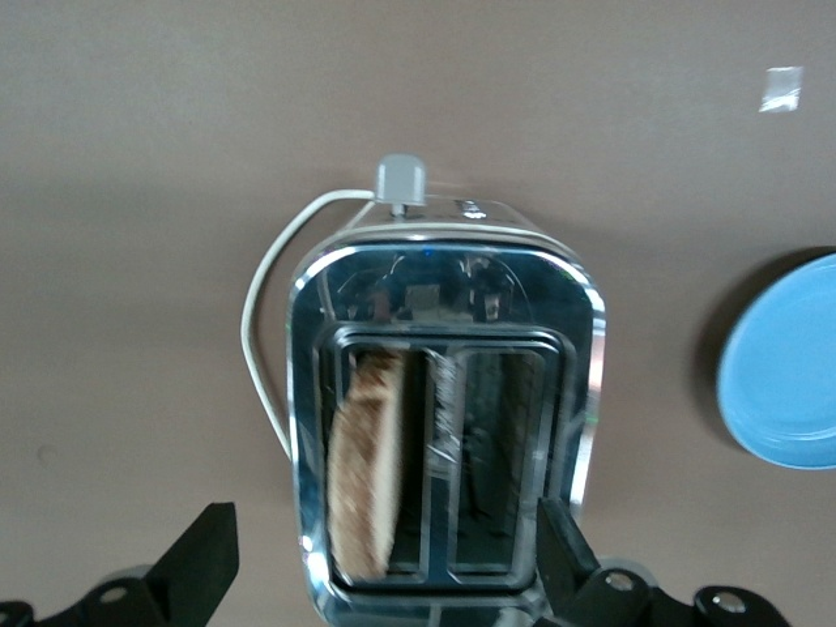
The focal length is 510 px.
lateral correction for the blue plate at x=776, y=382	right
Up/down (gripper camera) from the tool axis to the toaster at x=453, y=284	up
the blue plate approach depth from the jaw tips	0.270 m
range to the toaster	0.226 m
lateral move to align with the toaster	right 0.024 m
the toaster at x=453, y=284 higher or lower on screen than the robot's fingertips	higher
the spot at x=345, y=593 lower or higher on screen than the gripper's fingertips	lower
